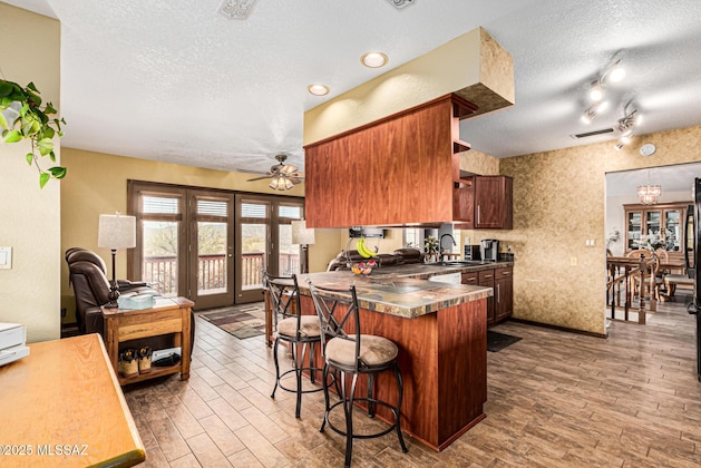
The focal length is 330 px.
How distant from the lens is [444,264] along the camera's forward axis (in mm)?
5110

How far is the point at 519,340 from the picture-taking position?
4.46m

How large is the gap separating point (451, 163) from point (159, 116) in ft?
10.4

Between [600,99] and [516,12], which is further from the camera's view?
[600,99]

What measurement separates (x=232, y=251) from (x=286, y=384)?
4033 mm

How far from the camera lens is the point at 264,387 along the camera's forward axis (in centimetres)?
301

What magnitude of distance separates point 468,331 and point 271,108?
9.20 ft

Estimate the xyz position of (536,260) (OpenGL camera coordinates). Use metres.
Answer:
(2.93, -0.41, -5.26)

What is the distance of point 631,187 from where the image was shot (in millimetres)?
9045

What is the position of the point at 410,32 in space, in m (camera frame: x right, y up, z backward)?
(0.39, 1.29, -2.13)

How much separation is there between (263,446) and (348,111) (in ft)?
8.79

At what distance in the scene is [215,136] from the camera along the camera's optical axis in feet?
14.3

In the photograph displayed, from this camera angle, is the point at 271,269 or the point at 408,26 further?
the point at 271,269

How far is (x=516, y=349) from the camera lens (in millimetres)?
4095

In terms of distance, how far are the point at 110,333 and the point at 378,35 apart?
311cm

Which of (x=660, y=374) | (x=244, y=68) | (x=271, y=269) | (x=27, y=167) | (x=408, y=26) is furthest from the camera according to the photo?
(x=271, y=269)

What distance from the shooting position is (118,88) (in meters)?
2.94

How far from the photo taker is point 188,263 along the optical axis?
604 cm

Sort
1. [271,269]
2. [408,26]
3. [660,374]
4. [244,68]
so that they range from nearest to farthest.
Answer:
[408,26] < [244,68] < [660,374] < [271,269]

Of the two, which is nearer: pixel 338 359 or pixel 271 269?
pixel 338 359

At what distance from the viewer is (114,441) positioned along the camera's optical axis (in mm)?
818

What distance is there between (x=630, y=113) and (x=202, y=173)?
6329 millimetres

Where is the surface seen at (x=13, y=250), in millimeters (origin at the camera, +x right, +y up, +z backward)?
(-1670, -80, -1643)
